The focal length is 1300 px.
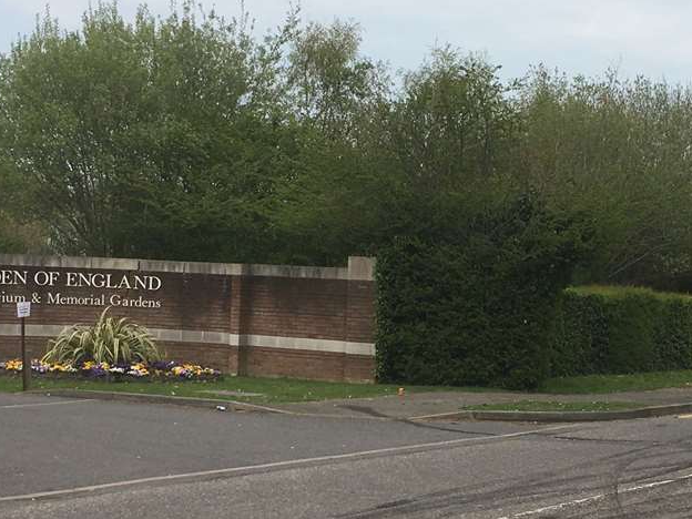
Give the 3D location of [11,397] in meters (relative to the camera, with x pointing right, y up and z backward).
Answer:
(-5.38, -2.27, -22.07)

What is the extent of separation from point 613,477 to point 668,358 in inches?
781

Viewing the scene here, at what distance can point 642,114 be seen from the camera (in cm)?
3825

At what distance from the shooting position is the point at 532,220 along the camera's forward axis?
24.5 m

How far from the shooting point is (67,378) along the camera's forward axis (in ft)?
82.4

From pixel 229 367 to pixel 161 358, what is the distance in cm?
135

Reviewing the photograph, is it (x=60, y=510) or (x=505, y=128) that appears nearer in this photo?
(x=60, y=510)

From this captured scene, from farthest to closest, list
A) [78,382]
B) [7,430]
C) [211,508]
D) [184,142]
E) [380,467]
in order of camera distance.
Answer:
[184,142] → [78,382] → [7,430] → [380,467] → [211,508]

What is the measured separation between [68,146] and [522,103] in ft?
49.5

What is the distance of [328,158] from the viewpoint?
27.6m

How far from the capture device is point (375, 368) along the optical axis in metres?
25.2

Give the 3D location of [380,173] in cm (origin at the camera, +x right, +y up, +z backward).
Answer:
(72, 170, -2609)

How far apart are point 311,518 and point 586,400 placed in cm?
1339

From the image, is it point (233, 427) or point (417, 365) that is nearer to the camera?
point (233, 427)

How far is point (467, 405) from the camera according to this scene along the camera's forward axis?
21578 mm

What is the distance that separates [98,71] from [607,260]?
58.2 feet

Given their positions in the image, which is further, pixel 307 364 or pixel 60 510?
pixel 307 364

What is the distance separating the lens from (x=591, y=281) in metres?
36.1

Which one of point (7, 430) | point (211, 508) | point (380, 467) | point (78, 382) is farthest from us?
point (78, 382)

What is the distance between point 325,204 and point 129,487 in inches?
593

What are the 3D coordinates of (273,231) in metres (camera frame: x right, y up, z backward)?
(-1.75, 0.69, -32.95)

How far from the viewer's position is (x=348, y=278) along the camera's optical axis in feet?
83.2

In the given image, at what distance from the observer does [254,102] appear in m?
43.6
